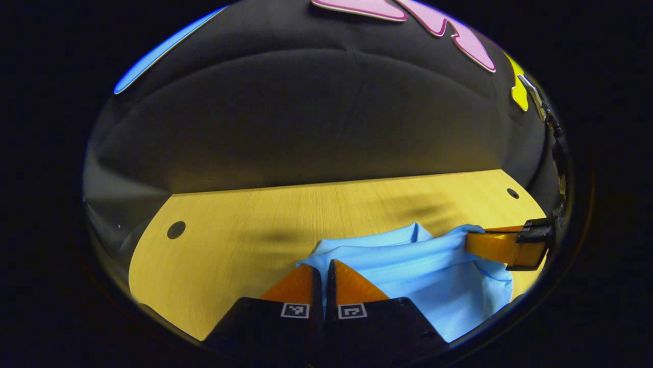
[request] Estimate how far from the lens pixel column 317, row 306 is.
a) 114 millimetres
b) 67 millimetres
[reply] b) 67 millimetres
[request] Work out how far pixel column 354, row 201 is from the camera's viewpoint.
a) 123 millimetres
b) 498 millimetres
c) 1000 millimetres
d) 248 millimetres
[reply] d) 248 millimetres
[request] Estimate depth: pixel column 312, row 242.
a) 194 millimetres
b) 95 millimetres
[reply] a) 194 millimetres
